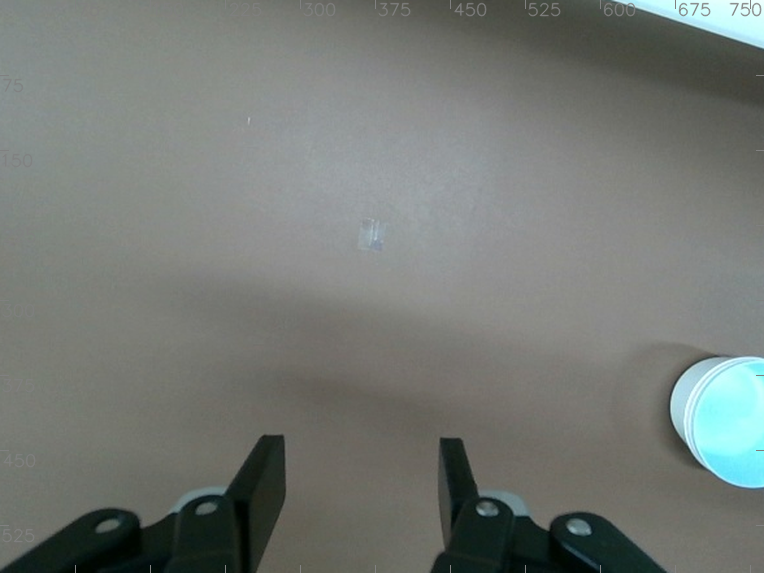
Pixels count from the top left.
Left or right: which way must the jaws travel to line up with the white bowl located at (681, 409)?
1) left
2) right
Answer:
2)
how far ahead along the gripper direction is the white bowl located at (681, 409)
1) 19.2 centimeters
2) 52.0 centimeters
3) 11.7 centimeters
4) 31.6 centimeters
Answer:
4)
